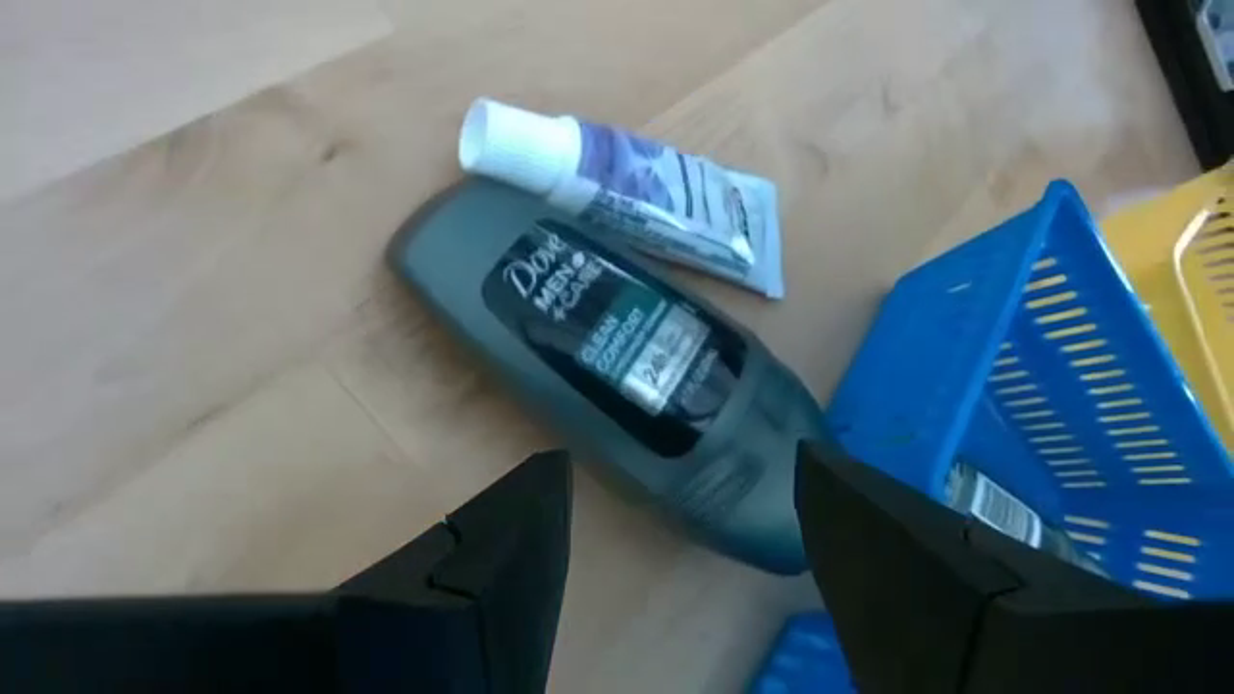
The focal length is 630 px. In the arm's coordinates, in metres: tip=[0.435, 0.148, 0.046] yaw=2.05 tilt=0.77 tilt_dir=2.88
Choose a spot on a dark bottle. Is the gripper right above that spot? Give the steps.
Dark bottle: pixel (617, 394)
Spot straight below the gripper: (643, 463)
Error right in the picture ≈ -0.006 m
Error up in the picture ≈ 0.013 m
Picture right, in the arm's axes = (cos(yaw), sin(yaw)) = (cos(2.05), sin(2.05)) = (-0.461, 0.887)
Picture up, in the arm's axes = (-sin(yaw), cos(yaw)) = (-0.887, -0.461)
Move = error right * picture right + error up * picture up = -0.006 * (-0.461, 0.887) + 0.013 * (-0.887, -0.461) = (-0.009, -0.011) m
Target = tip + move = (0.435, 0.148) + (-0.009, -0.011) = (0.426, 0.137) m
Distance to move = sqrt((-0.009)^2 + (-0.011)^2) = 0.014 m
Lined up (within 0.02 m)? 0.014 < 0.02, so yes
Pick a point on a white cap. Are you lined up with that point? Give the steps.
White cap: pixel (517, 145)
Spot straight below the gripper: (643, 463)
Error right in the picture ≈ -0.023 m
Error up in the picture ≈ 0.065 m
Picture right, in the arm's axes = (cos(yaw), sin(yaw)) = (cos(2.05), sin(2.05)) = (-0.461, 0.887)
Picture up, in the arm's axes = (-sin(yaw), cos(yaw)) = (-0.887, -0.461)
Move = error right * picture right + error up * picture up = -0.023 * (-0.461, 0.887) + 0.065 * (-0.887, -0.461) = (-0.047, -0.050) m
Target = tip + move = (0.435, 0.148) + (-0.047, -0.050) = (0.388, 0.098) m
Distance to move = sqrt((-0.047)^2 + (-0.050)^2) = 0.069 m
Lined up (within 0.02 m)? 0.069 >= 0.02, so no
